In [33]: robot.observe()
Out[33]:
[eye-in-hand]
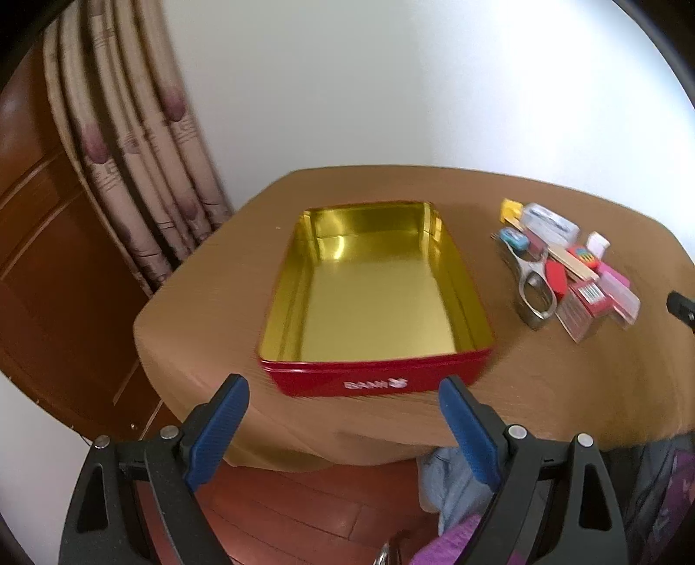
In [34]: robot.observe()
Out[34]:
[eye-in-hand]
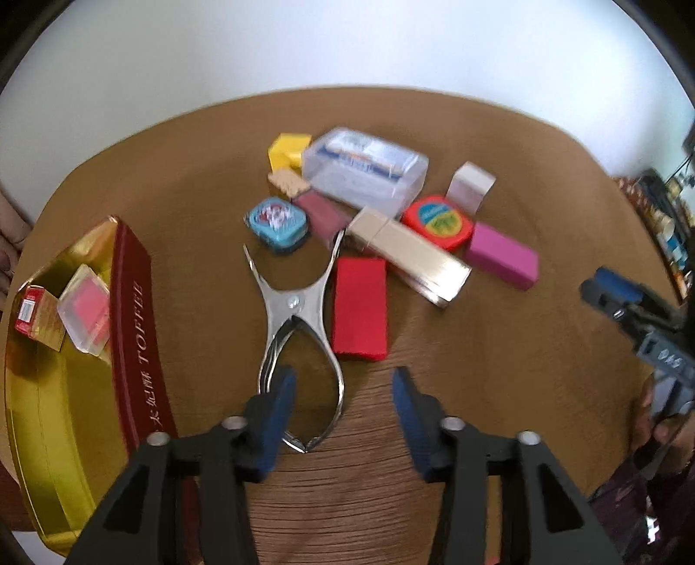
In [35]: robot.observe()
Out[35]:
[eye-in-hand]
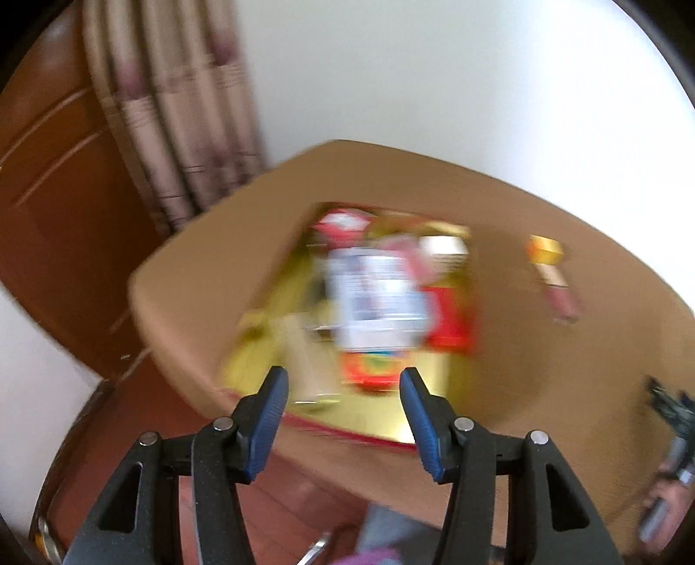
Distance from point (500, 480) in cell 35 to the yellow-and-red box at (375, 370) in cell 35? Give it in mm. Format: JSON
{"value_mm": 156}

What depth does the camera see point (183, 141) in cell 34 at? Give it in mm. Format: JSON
{"value_mm": 271}

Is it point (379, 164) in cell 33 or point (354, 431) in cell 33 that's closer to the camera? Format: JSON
{"value": "point (354, 431) in cell 33"}

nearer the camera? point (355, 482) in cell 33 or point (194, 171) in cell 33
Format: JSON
{"value": "point (355, 482) in cell 33"}

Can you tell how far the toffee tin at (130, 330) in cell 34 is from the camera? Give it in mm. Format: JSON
{"value_mm": 131}

